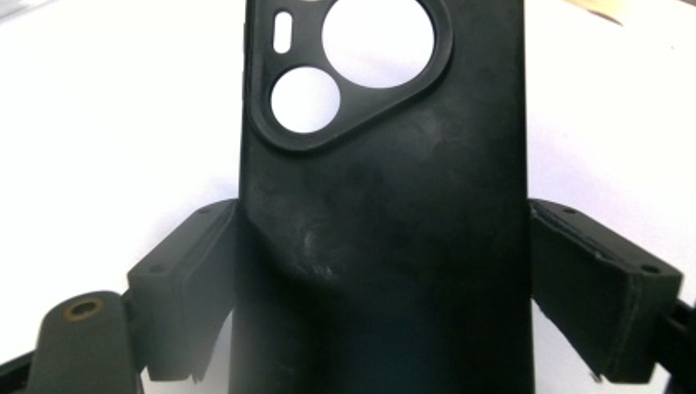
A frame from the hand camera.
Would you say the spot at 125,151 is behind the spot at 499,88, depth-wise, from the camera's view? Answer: Yes.
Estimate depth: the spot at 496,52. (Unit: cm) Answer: ~8.0 cm.
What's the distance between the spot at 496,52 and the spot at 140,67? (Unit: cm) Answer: ~22.0 cm.
